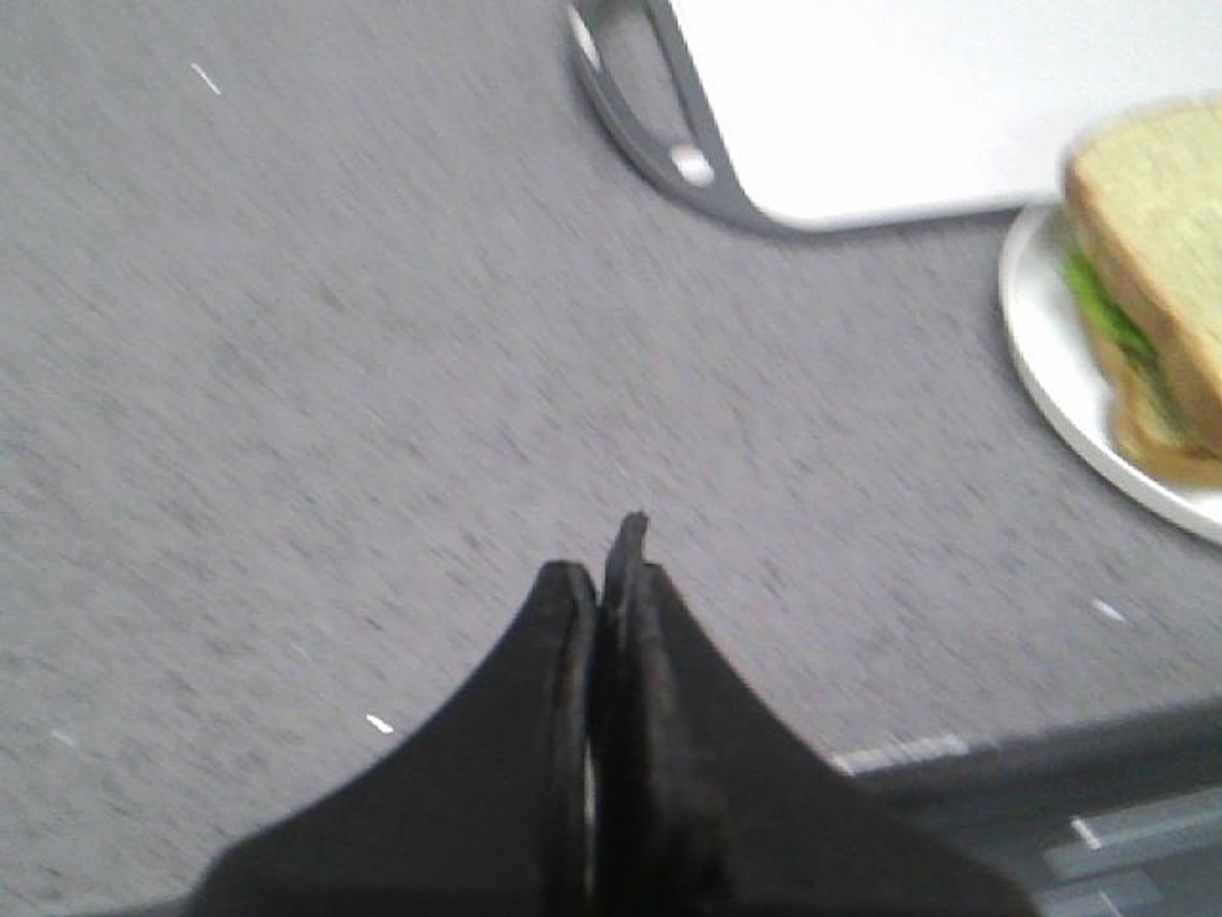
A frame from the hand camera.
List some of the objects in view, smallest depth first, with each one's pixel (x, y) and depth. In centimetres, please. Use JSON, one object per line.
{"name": "sandwich", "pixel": [1142, 268], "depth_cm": 31.3}
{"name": "white plate", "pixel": [1051, 350], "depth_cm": 35.2}
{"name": "white cutting board", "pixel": [829, 113], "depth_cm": 44.1}

